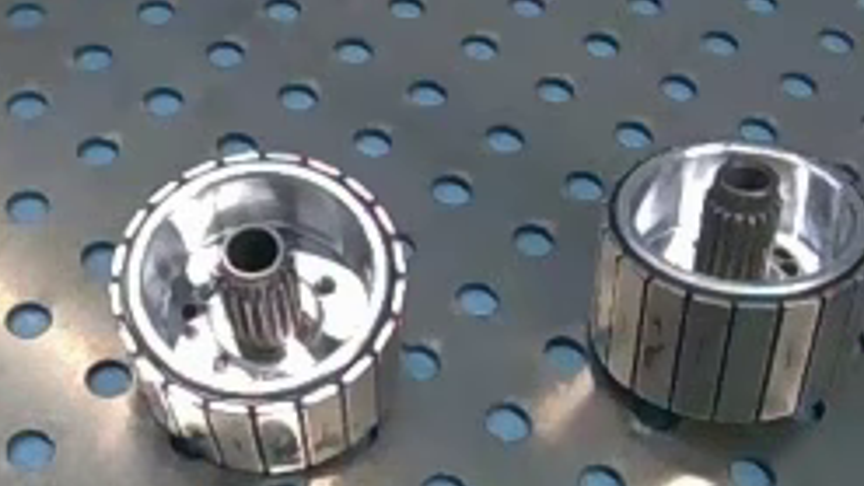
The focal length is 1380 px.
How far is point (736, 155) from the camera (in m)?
0.203
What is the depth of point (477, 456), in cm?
19.6
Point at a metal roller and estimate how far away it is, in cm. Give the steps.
Pixel: (736, 243)
Edge pixels: (601, 260), (863, 304)
Size in pixels = sqrt((863 - 601)^2 + (304 - 260)^2) = 266 px
True size: about 3.5 cm
Distance from the camera = focal length * true size / size in pixels = 1380 * 3.5 / 266 = 18.2 cm
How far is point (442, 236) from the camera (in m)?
0.221
